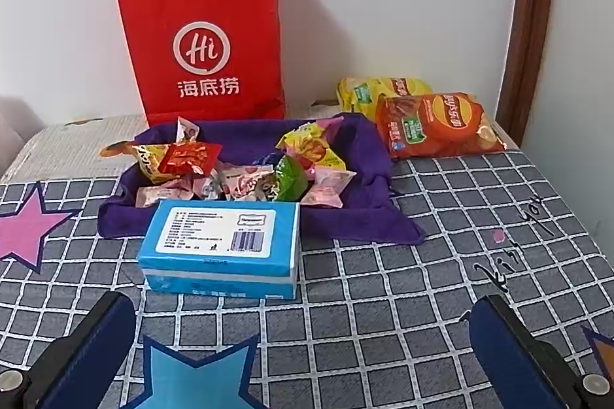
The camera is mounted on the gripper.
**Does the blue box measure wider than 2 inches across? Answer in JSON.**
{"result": true}

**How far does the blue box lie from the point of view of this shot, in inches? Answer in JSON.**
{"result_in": 14.7}

